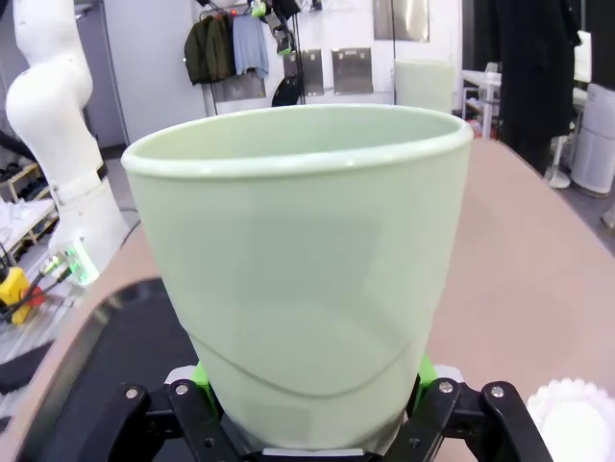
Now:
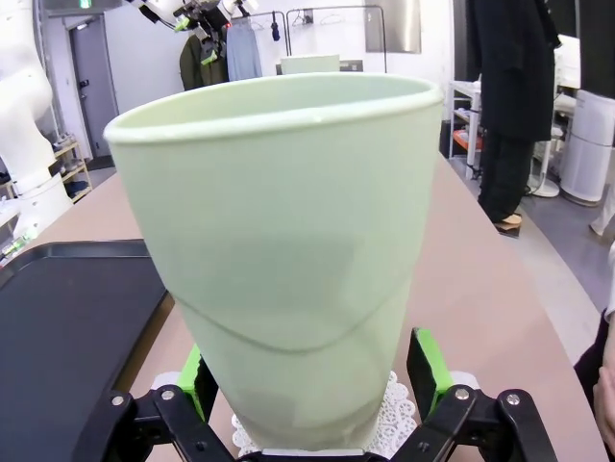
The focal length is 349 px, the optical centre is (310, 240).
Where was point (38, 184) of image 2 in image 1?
[85, 191]
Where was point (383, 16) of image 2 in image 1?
[392, 4]
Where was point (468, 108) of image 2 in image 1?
[479, 98]
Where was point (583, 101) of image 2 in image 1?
[594, 95]
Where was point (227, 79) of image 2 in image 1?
[234, 69]
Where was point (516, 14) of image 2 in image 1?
[540, 12]
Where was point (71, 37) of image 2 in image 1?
hidden
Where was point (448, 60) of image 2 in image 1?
[456, 49]
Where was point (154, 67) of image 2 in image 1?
[157, 56]
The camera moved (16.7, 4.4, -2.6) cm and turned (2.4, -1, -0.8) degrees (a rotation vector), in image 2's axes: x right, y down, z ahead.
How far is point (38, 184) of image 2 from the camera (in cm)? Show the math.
In image 1: (85, 191)
Lens distortion: too large to triangulate
Depth ≈ 53.0 cm
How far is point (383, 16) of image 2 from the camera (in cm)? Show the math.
In image 1: (392, 4)
Lens distortion: too large to triangulate
Depth ≈ 311.3 cm
